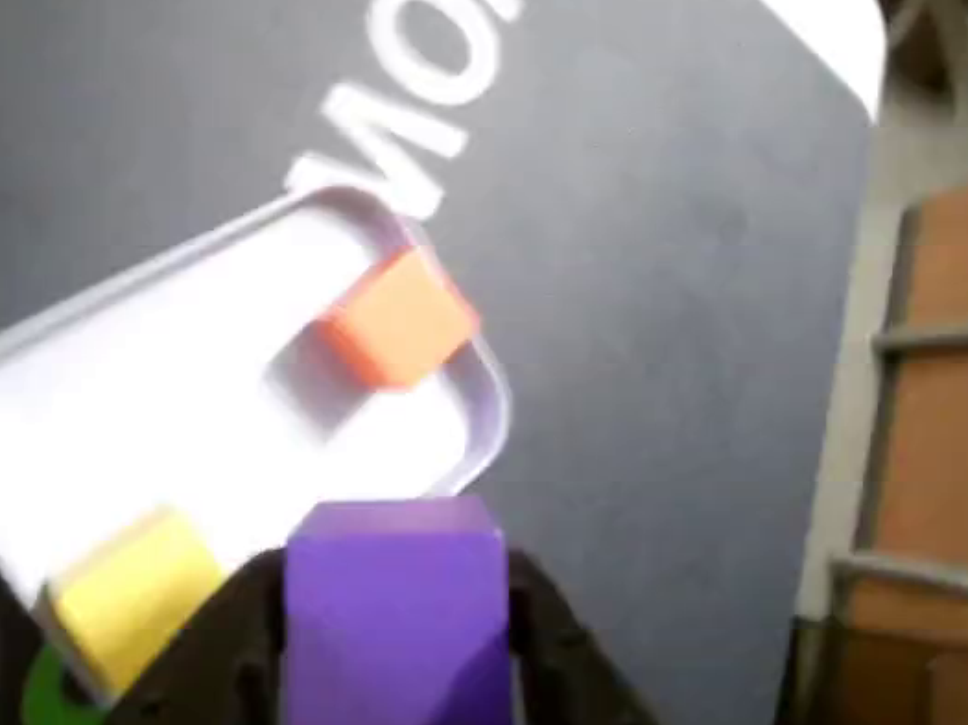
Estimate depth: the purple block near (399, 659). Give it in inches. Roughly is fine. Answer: around 3 inches
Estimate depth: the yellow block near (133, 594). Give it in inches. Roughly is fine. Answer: around 5 inches
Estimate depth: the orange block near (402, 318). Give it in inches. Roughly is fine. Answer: around 6 inches
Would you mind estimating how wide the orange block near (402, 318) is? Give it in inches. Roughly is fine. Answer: around 1 inch
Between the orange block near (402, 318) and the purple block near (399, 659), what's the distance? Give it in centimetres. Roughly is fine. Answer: around 7 centimetres
